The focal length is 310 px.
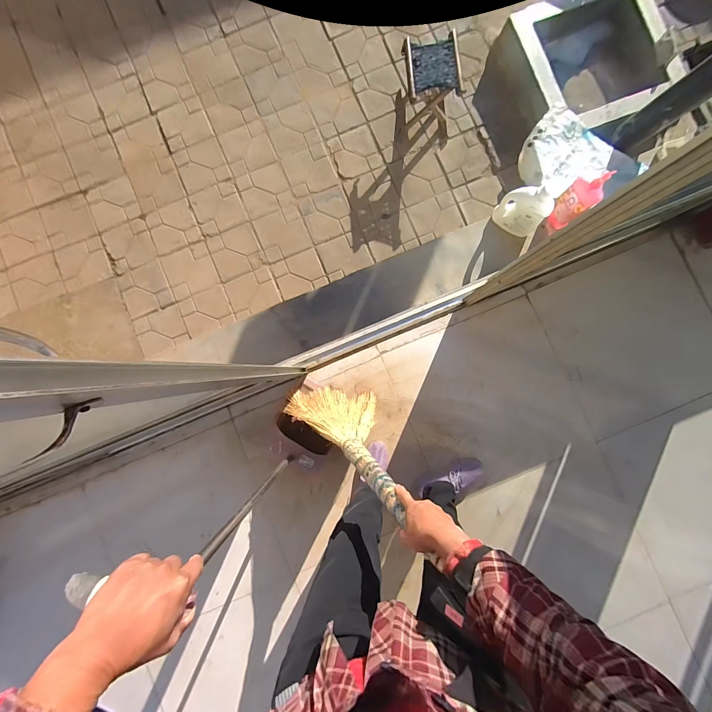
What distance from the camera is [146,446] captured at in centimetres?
117.2

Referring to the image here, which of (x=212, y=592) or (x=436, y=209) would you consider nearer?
(x=212, y=592)

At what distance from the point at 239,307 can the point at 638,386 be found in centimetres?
173.9

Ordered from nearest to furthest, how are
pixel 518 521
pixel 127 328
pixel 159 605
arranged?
pixel 159 605, pixel 518 521, pixel 127 328

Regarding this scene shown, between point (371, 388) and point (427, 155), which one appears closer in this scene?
point (371, 388)

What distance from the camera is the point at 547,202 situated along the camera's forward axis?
119.1 cm

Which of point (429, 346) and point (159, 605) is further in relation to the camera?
point (429, 346)

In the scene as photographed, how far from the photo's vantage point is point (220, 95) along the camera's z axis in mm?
1655

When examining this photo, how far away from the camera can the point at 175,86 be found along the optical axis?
5.472 feet

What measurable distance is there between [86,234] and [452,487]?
2.119 m

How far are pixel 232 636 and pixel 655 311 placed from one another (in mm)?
2037

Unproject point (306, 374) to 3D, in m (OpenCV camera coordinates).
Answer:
(-0.188, 0.070, 1.176)

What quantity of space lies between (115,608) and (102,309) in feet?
5.783

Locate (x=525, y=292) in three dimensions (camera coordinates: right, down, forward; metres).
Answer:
(0.652, -0.246, 1.184)

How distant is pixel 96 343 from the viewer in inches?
63.75

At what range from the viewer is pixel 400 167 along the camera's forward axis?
1.597m

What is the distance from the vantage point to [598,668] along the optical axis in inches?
9.76

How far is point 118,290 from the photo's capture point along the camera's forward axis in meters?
1.577

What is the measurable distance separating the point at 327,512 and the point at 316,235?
4.201 ft

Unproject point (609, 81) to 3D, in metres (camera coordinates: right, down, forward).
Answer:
(1.386, -1.504, 1.684)

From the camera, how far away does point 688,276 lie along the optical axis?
1.227 m

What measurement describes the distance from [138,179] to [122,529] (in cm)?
169.1

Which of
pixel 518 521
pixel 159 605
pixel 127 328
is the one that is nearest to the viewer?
pixel 159 605
